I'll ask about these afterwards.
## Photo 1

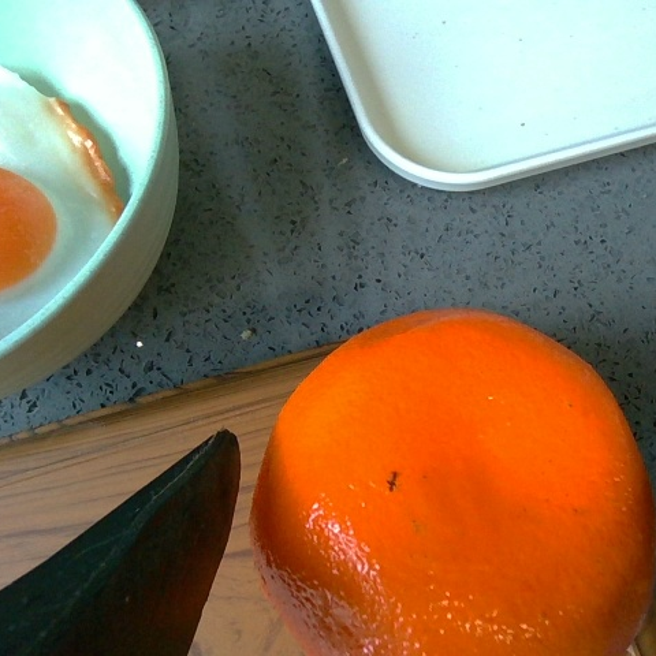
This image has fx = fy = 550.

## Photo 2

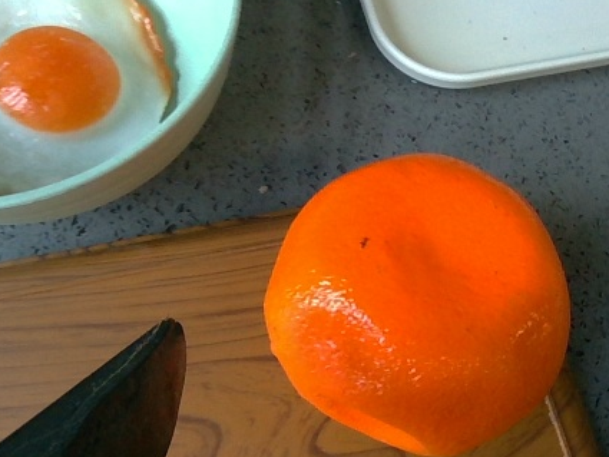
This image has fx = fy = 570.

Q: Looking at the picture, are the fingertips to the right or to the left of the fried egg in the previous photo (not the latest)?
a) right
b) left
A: a)
